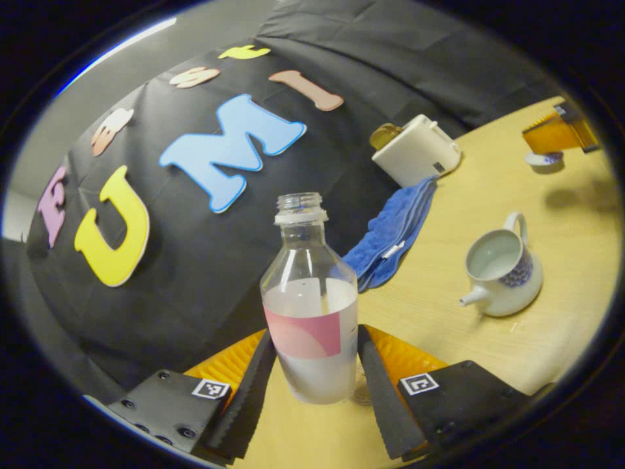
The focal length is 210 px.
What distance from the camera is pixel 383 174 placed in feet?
1.954

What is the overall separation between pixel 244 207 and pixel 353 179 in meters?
0.314

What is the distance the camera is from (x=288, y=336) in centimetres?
10.5

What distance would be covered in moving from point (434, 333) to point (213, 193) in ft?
1.807

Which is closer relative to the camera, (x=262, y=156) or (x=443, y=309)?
(x=443, y=309)

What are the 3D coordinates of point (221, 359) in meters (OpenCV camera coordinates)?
(-0.050, 0.077, 0.086)

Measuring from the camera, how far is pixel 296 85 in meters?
0.578

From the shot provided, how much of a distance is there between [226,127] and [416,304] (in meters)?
0.671

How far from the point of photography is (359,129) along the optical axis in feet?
1.958

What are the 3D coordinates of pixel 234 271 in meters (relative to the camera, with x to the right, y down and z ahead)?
(-0.191, 0.103, 0.474)

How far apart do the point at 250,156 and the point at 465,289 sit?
1.873ft

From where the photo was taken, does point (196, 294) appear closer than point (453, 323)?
No

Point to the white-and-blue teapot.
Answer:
(500,273)

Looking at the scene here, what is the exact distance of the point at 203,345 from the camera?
0.434m

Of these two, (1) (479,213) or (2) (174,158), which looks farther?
(2) (174,158)

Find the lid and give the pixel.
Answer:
(543, 159)

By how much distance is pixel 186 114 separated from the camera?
19.25 inches

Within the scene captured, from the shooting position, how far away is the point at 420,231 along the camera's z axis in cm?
39.7

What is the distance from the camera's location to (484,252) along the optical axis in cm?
13.5
